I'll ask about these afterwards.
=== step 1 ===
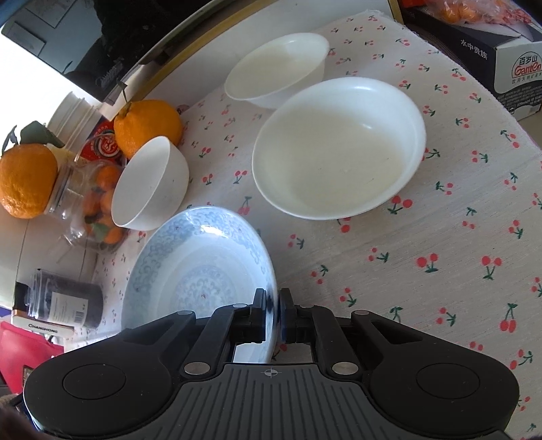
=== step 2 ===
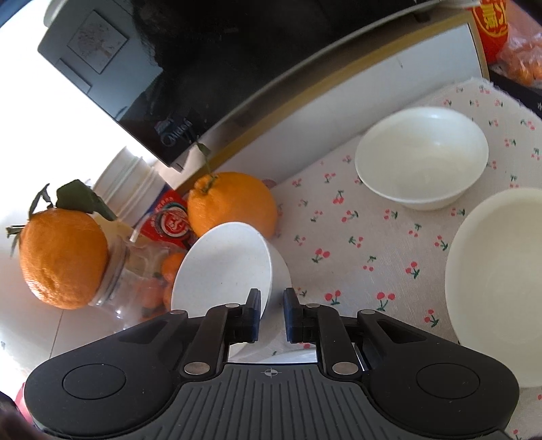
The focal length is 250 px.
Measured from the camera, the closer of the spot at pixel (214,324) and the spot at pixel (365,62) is the spot at pixel (214,324).
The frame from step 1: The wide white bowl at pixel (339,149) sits 18.7 cm from the camera.
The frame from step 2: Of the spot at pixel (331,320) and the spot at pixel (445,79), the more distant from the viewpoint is the spot at pixel (445,79).
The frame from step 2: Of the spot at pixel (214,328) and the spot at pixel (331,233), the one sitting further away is the spot at pixel (331,233).
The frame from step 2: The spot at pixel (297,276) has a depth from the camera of 22.9 cm.
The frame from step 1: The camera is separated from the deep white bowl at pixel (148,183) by 28.0 cm.
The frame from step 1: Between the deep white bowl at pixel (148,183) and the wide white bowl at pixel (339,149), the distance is 22.5 cm.
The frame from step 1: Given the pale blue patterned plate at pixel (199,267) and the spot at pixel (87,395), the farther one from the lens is the pale blue patterned plate at pixel (199,267).
